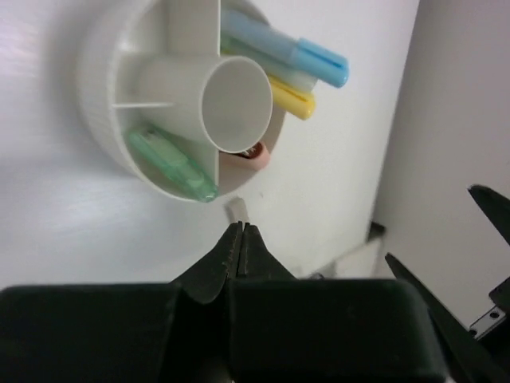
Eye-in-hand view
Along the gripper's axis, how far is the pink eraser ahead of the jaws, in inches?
4.2 in
